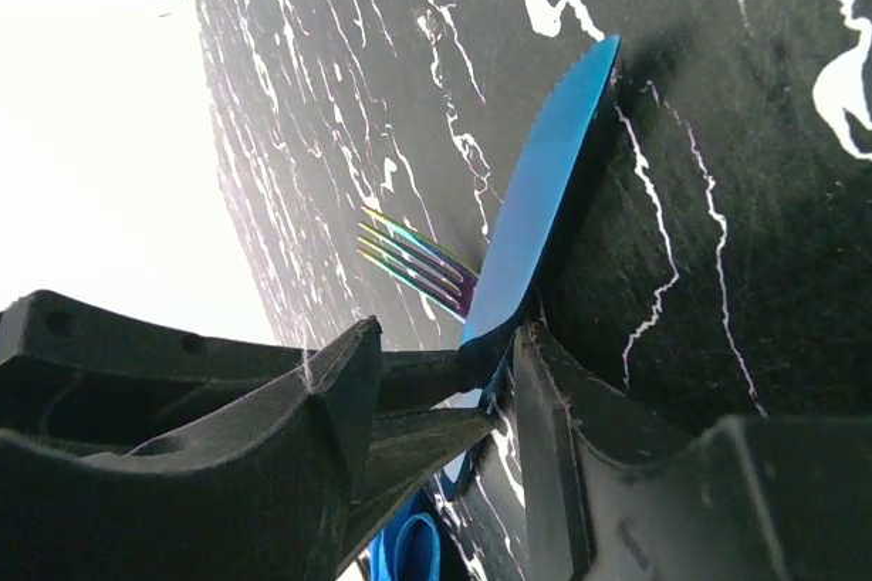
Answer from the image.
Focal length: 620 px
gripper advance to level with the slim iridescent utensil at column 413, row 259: 4.7 cm
